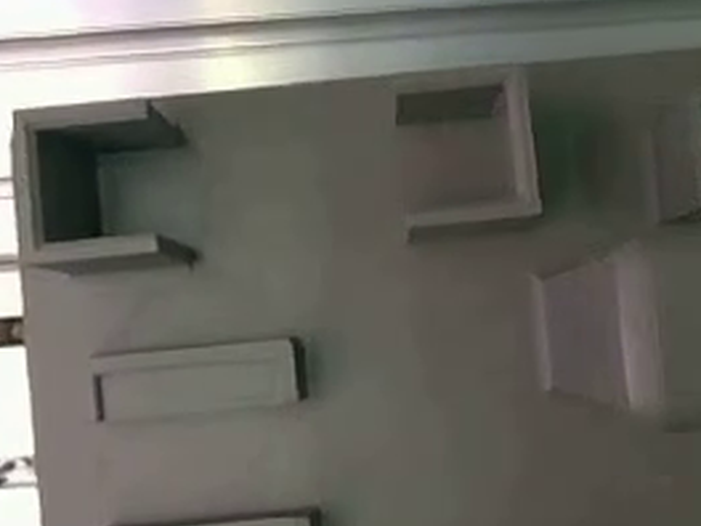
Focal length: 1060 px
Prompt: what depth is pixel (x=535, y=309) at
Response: Estimated at 292mm.

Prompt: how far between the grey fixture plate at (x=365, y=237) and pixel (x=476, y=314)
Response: Straight line: 38mm.

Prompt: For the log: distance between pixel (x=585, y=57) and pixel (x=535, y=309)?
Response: About 74mm apart.

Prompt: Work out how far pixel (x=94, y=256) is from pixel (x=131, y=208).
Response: approx 42mm

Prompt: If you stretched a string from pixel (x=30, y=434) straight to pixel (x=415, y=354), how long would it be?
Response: Estimated: 111mm.

